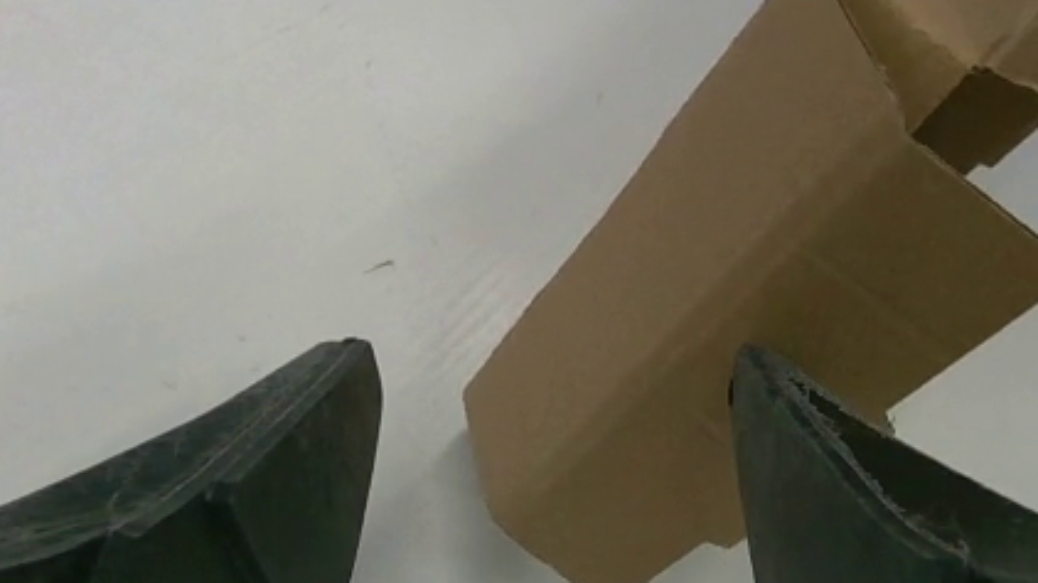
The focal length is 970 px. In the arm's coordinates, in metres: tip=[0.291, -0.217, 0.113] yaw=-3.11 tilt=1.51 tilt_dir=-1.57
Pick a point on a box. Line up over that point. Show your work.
Box: pixel (803, 217)
Where the gripper would land: (403, 560)
Error right in the image ≈ 0.024 m
Error up in the image ≈ 0.009 m
Image right, in the arm's axes = (cos(yaw), sin(yaw)) = (cos(-3.11), sin(-3.11)) = (-1.000, -0.032)
Image up, in the arm's axes = (-sin(yaw), cos(yaw)) = (0.032, -1.000)
Move = error right × image right + error up × image up = 0.024 × (-1.000, -0.032) + 0.009 × (0.032, -1.000) = (-0.024, -0.010) m
Goal = tip + move = (0.291, -0.217) + (-0.024, -0.010) = (0.267, -0.227) m
Distance to move = √((-0.024)² + (-0.010)²) = 0.026 m
Lined up already (within 0.02 m)? 0.026 ≥ 0.02, so no
